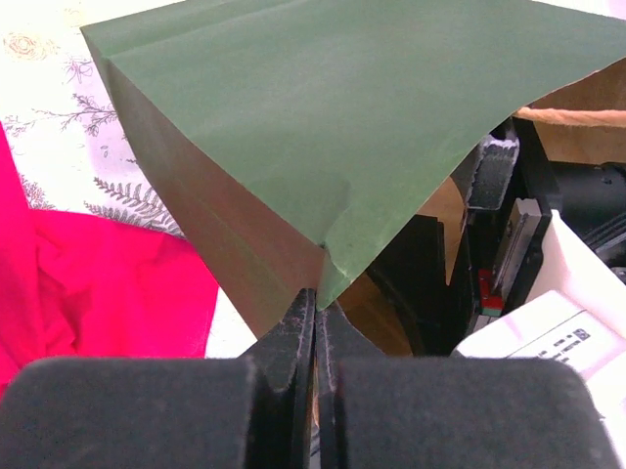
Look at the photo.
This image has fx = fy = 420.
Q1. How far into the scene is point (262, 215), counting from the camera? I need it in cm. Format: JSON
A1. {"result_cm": 13.6}

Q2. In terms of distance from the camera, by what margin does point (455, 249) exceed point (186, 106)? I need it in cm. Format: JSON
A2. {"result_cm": 3.2}

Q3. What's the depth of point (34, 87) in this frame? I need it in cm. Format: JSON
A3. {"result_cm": 31.8}

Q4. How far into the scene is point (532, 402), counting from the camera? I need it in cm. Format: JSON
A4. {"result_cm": 3.1}

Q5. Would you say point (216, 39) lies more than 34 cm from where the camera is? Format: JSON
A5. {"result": false}

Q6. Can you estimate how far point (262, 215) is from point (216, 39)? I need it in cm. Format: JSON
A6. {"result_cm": 11.0}

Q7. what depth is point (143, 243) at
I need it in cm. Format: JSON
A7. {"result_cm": 32.9}

